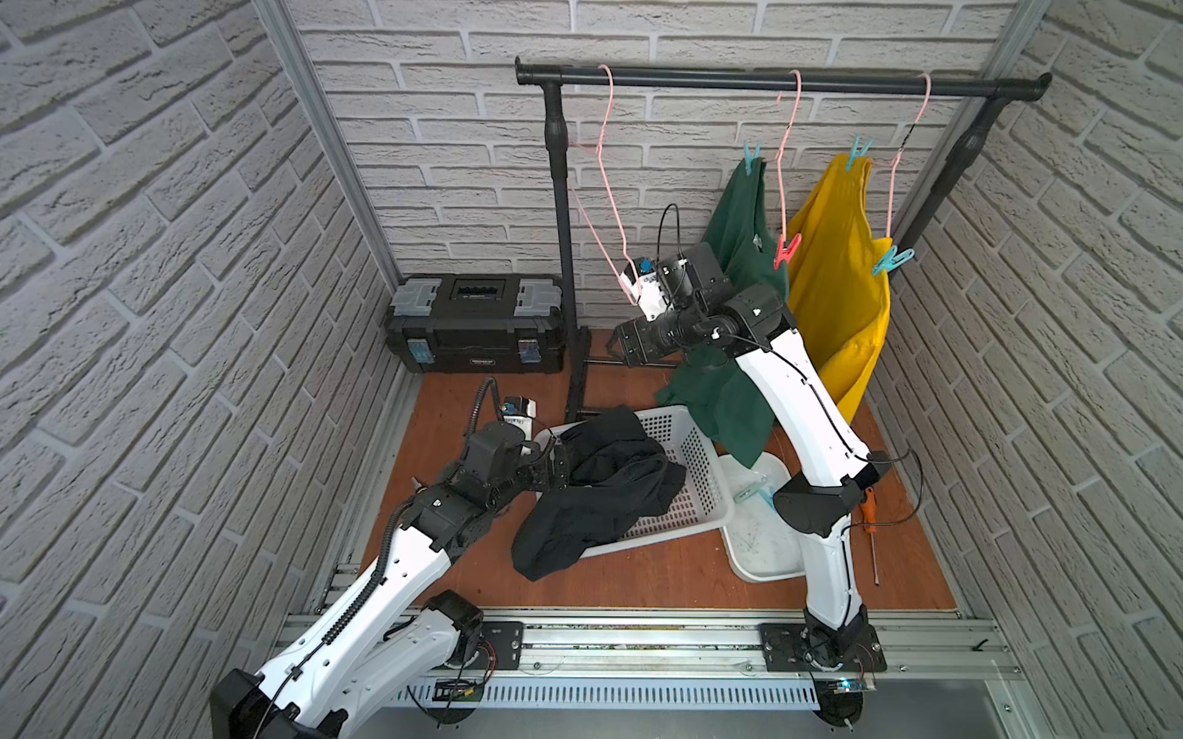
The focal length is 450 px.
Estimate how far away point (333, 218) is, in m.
0.892
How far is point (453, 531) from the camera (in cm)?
50.5
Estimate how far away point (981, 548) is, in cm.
81.0
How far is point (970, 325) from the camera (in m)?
0.831
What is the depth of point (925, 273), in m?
0.955
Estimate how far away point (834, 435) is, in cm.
49.6
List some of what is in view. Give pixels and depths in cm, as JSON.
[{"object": "black t-shirt", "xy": [610, 462], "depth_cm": 88.5}, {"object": "white perforated laundry basket", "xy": [701, 499], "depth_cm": 90.3}, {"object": "red clothespin green shirt", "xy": [786, 254], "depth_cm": 57.2}, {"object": "black clothes rack", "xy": [967, 156], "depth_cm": 60.9}, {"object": "aluminium base rail", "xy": [679, 662], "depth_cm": 74.9}, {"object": "black toolbox", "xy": [480, 323], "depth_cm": 100.7}]
